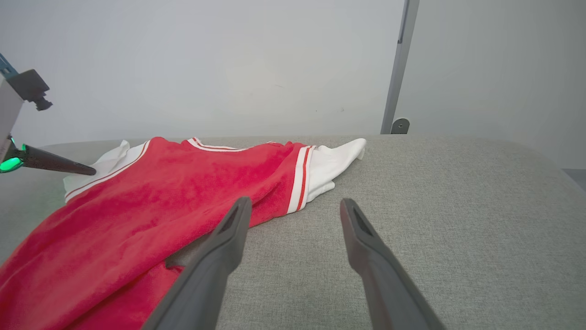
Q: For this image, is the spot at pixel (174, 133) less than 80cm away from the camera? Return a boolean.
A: True
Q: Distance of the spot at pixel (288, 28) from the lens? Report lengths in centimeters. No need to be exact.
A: Around 44cm.
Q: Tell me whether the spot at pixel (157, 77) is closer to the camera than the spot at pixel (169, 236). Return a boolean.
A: False
